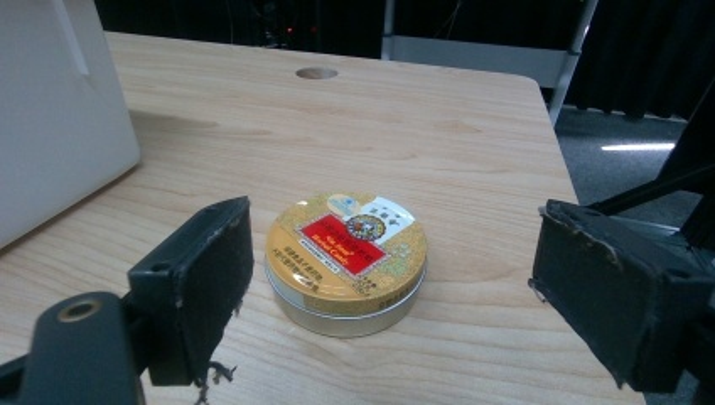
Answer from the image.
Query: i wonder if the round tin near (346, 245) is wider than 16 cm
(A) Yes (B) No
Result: B
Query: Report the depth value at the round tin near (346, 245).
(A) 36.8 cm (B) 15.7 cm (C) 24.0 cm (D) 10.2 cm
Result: B
